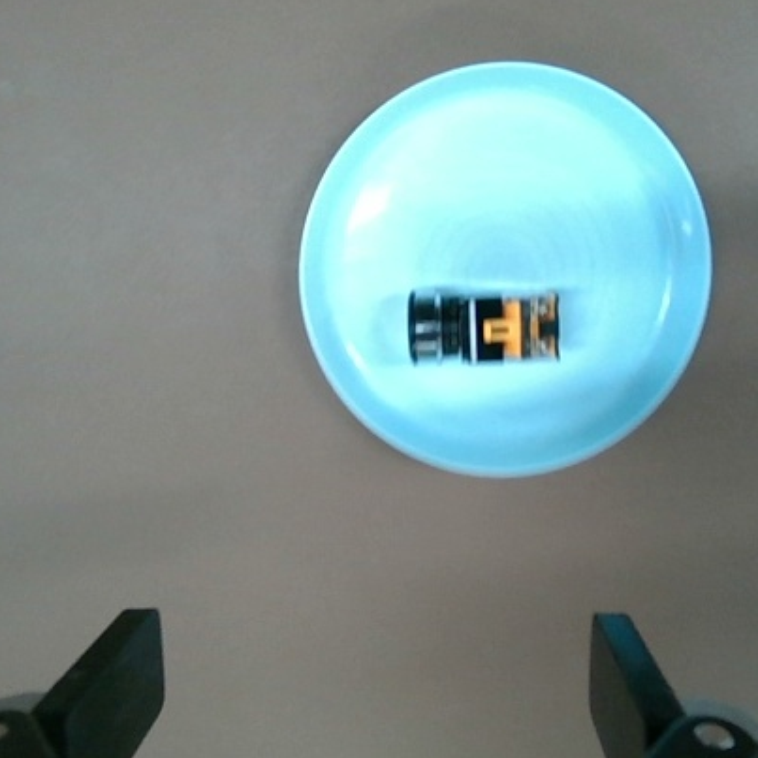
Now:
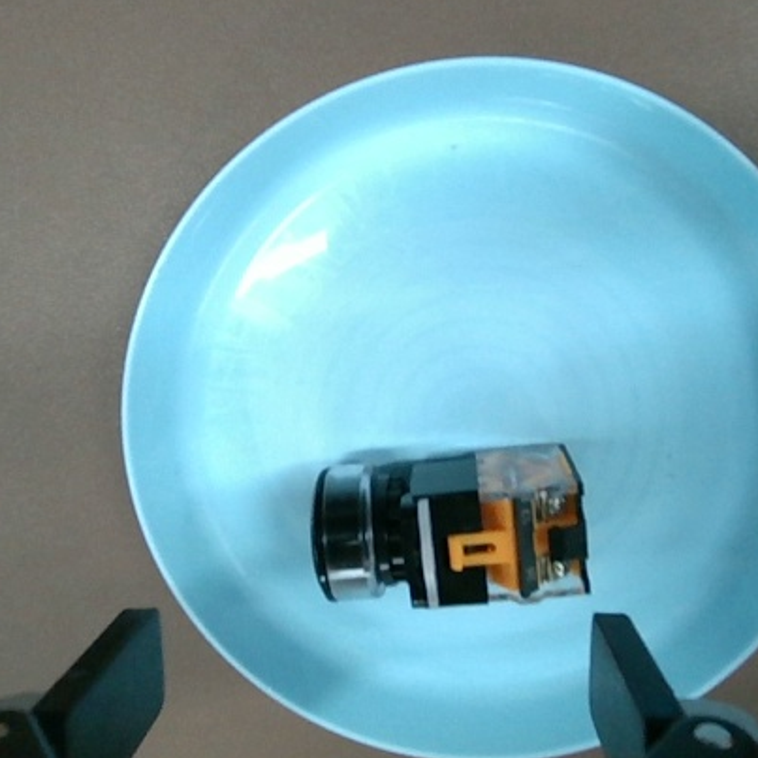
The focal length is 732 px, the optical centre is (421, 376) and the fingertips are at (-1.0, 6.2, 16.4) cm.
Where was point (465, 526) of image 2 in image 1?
[493, 315]
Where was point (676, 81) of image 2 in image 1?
[623, 81]
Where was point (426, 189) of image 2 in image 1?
[475, 134]
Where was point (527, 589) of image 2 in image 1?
[525, 354]
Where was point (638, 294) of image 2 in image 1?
[594, 199]
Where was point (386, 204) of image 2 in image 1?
[453, 143]
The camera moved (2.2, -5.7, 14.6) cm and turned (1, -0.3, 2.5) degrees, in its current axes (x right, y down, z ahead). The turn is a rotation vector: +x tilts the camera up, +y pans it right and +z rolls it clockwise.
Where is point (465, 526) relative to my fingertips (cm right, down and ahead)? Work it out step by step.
In image 1: (493, 315)
Lens distortion: small
Without the rotation = (493, 315) rotated by (-1, 0.3, -2.5) degrees = (494, 325)
Parallax in y = 325 - 526 = -201 px
Pixels from centre = 325 - 376 = -51 px
Depth = (focal length · move down - pixels from centre · move ahead) / parallax = (732 · (-5.7) - (-51) · 14.6) / (-201) = (-4172.4 - (-744.6)) / (-201) = -3427.8 / (-201) = 17.1 cm
Right of the camera = (x - centre x) · depth / focal length = (465 - 421) · 17.1 / 732 = 1.0 cm
Down from the camera = (y - centre y) · depth / focal length = (526 - 376) · 17.1 / 732 = 3.5 cm
From the fingertips = (right, down, depth) - fingertips = (1.0, 3.5, 17.1) - (-1.0, 6.2, 16.4) = (2.0, -2.7, 0.7) cm
Between the fingers? no
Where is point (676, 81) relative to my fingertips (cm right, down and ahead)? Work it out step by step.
In image 1: (623, 81)
Lens distortion: small
Without the rotation = (623, 81) rotated by (-1, 0.3, -2.5) degrees = (613, 87)
Parallax in x = 613 - 676 = -63 px
Pixels from centre = 613 - 421 = 192 px
Depth = (focal length · move right - pixels from centre · move ahead) / parallax = (732 · 2.2 - 192 · 14.6) / (-63) = (1610.4 - 2803.2) / (-63) = -1192.8 / (-63) = 18.9 cm
Right of the camera = (x - centre x) · depth / focal length = (676 - 421) · 18.9 / 732 = 6.6 cm
Down from the camera = (y - centre y) · depth / focal length = (81 - 376) · 18.9 / 732 = -7.6 cm
From the fingertips = (right, down, depth) - fingertips = (6.6, -7.6, 18.9) - (-1.0, 6.2, 16.4) = (7.6, -13.8, 2.5) cm
Between the fingers? no
